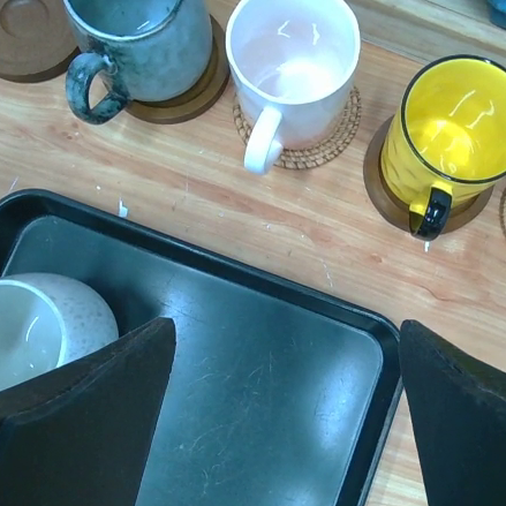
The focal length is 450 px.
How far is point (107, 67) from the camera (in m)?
0.302
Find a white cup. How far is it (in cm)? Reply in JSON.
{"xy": [293, 51], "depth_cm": 35.2}
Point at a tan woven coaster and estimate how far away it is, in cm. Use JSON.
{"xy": [309, 158], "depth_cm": 37.3}
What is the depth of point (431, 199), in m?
0.288
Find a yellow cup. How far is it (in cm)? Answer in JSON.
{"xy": [462, 129], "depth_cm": 35.5}
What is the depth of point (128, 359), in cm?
11.1
